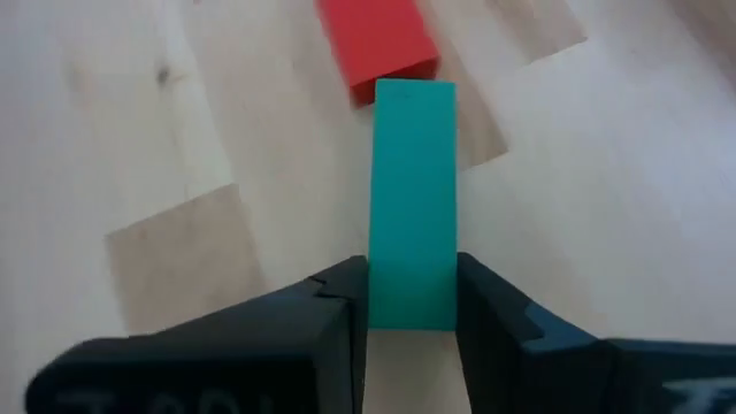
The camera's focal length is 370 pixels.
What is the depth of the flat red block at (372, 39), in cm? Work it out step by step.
Physical span ≈ 2.9 cm
Edges: (335, 55), (422, 20)
Span in pixels = √((422 − 335)² + (55 − 20)²) = 94 px
Distance from the camera = focal length × physical span / span in pixels = 370 × 2.9 / 94 = 11.4 cm
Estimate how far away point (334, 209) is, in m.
0.117
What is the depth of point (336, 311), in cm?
5.8
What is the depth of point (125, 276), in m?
0.117
